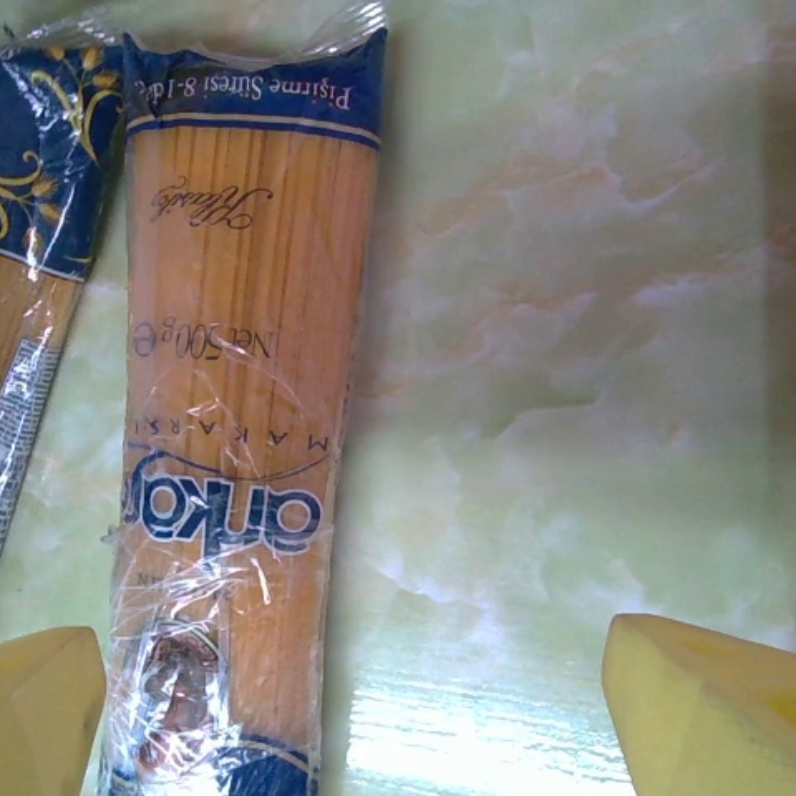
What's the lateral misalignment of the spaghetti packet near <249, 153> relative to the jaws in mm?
Should be 26 millimeters to the left.
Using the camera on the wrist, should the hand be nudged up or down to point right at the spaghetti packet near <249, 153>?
That's a move up.
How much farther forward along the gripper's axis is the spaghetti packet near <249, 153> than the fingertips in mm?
Roughly 111 millimeters ahead of the tips.
